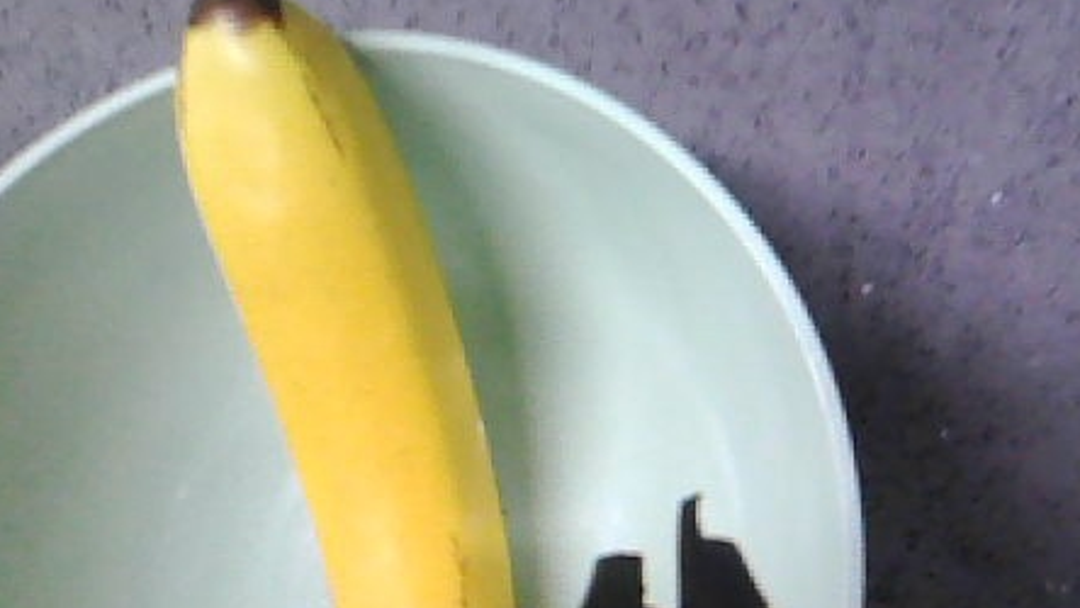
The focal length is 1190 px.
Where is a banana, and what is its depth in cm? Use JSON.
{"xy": [297, 173], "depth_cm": 21.9}
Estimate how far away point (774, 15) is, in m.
0.341
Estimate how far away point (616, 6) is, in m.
0.348
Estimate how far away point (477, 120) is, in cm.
24.9
